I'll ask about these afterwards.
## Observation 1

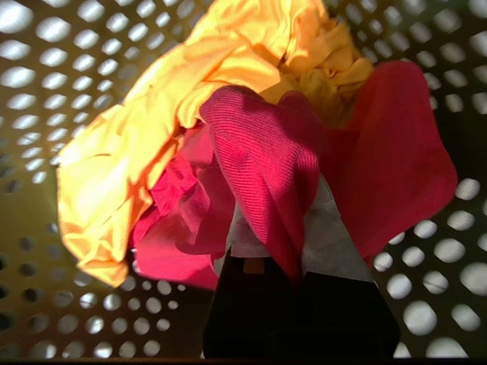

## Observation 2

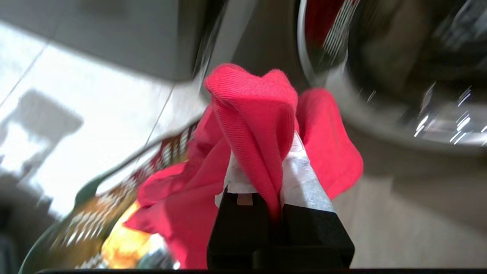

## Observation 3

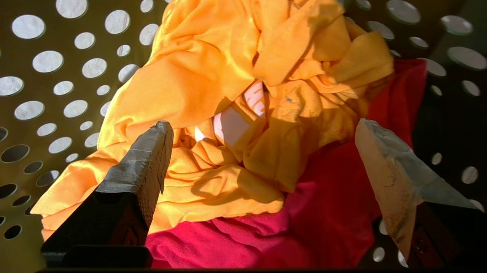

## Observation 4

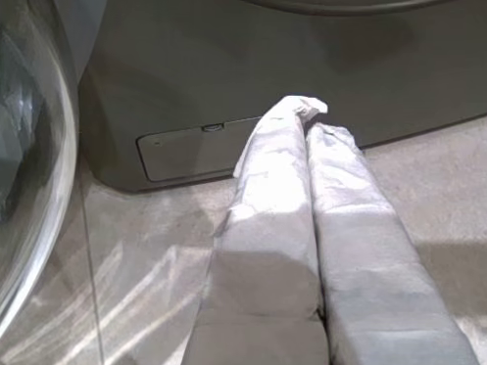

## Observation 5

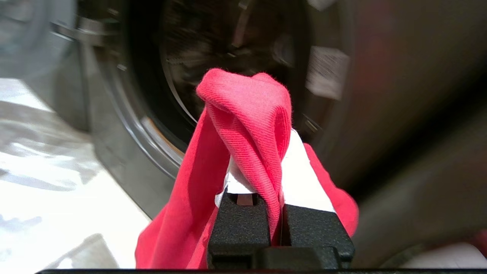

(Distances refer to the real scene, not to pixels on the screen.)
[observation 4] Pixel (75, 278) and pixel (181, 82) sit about 32.1 centimeters from each other.
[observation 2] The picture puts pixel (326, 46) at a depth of 33.0 centimeters.
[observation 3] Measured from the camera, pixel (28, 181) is 19.8 centimeters away.
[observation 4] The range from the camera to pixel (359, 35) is 60.8 centimeters.
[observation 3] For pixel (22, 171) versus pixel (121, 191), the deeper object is pixel (22, 171).
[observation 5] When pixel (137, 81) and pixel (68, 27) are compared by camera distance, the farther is pixel (137, 81).
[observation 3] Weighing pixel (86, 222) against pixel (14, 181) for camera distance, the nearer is pixel (86, 222).
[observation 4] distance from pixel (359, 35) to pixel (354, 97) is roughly 11.7 centimeters
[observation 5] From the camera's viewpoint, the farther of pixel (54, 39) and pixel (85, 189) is pixel (85, 189).
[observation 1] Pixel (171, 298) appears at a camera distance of 38.1 centimeters.
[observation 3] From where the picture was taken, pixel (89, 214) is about 6.7 centimeters away.
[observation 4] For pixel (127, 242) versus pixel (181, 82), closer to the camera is pixel (181, 82).
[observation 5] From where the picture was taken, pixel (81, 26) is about 49.3 centimeters away.
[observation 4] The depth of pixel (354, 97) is 71.5 centimeters.
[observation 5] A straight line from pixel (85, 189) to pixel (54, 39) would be 48.9 centimeters long.
